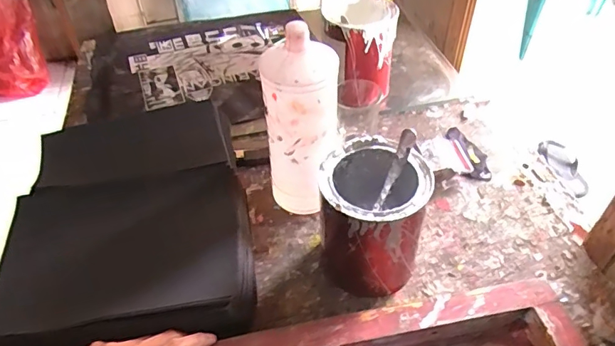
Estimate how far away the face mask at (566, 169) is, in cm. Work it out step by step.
Opposite edges: (545, 140), (586, 194)
Real size ≈ 22.5 cm
Size in the image = √((586 - 545)² + (194 - 140)²) = 68 px
Focal length ≈ 470 px
Distance from the camera = focal length × real size / size in the image = 470 × 22.5 / 68 = 155.5 cm
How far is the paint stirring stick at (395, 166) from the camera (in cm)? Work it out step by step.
Opposite edges: (412, 129), (381, 209)
Real size ≈ 9.1 cm
Size in the image = √((412 - 381)² + (209 - 129)²) = 86 px
Distance from the camera = focal length × real size / size in the image = 470 × 9.1 / 86 = 49.7 cm
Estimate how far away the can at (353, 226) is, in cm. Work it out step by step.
Opposite edges: (376, 136), (376, 297)
Real size ≈ 17.4 cm
Size in the image = 297 - 136 = 161 px
Distance from the camera = focal length × real size / size in the image = 470 × 17.4 / 161 = 50.8 cm
